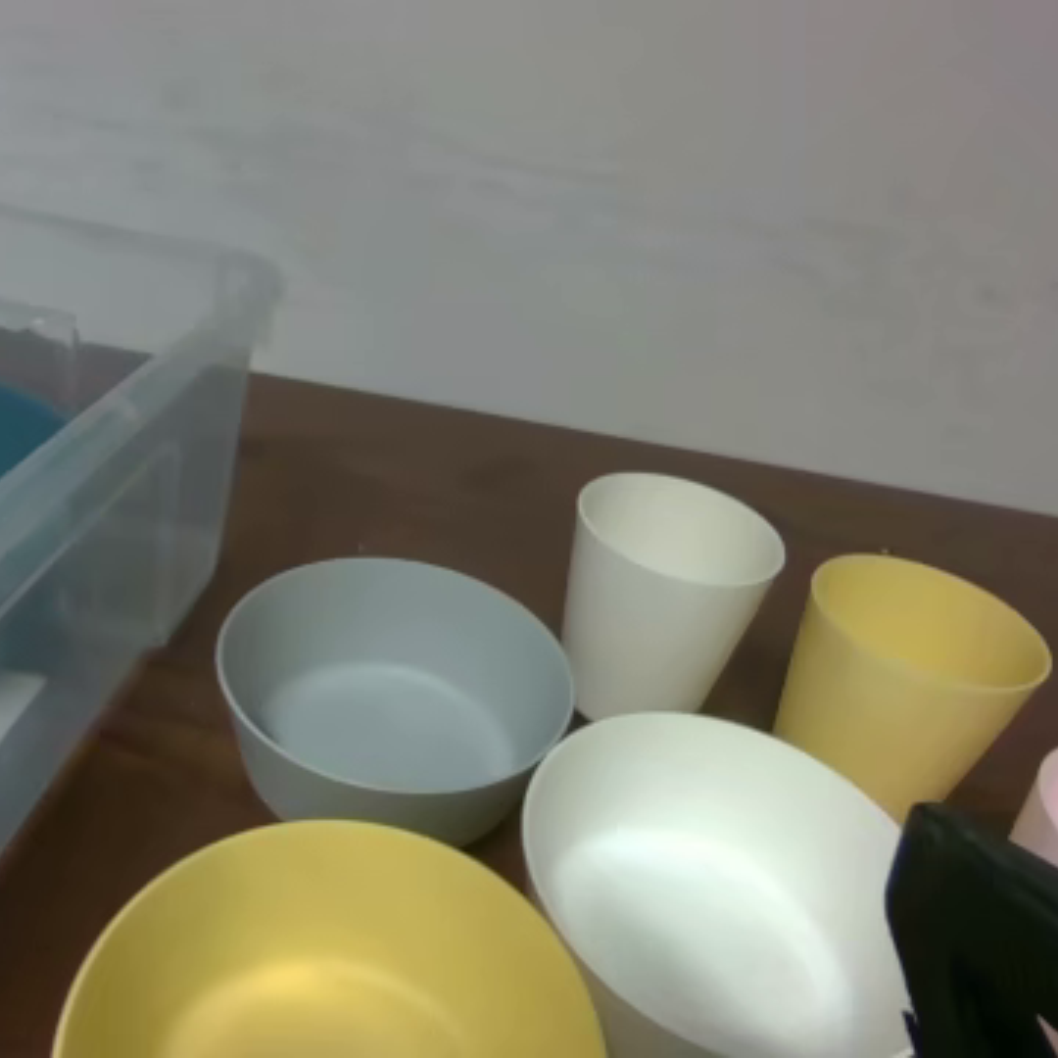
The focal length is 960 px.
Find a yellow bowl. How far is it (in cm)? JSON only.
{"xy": [327, 941], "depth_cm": 26.2}
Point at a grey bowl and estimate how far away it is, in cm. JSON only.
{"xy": [392, 671], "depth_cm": 38.0}
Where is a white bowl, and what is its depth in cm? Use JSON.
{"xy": [712, 847], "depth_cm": 31.9}
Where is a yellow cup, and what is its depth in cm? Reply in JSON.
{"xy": [909, 680], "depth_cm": 29.2}
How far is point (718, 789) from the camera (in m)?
0.315
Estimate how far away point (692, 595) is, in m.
0.320
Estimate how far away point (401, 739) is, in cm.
35.4
